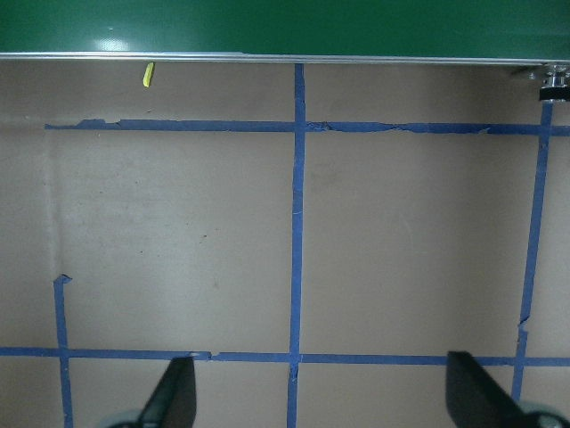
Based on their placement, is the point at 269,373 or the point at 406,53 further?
the point at 269,373

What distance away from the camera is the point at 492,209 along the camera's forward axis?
1.359 feet

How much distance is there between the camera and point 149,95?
40.0cm

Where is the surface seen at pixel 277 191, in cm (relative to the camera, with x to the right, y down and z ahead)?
(-1.1, -2.2, 41.3)

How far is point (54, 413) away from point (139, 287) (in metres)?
0.177

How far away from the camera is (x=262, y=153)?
0.408 m

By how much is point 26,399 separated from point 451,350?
18.31 inches

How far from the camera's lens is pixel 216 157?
0.409 meters

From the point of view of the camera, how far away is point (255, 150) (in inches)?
16.04

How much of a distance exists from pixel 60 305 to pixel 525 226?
0.488 m

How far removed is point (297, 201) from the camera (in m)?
0.415

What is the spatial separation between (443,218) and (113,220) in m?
0.335

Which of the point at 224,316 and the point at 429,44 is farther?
the point at 224,316

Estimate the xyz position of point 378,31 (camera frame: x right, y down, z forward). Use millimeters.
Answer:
(71, -143, 324)

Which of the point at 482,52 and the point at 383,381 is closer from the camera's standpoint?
the point at 482,52

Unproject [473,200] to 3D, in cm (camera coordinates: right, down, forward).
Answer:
(18.5, -1.3, 41.3)

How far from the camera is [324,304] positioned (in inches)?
16.94

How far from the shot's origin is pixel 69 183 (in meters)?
0.414

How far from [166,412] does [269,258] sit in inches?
12.26

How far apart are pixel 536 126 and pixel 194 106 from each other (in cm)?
33.5

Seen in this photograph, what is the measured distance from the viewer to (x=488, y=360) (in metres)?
0.438
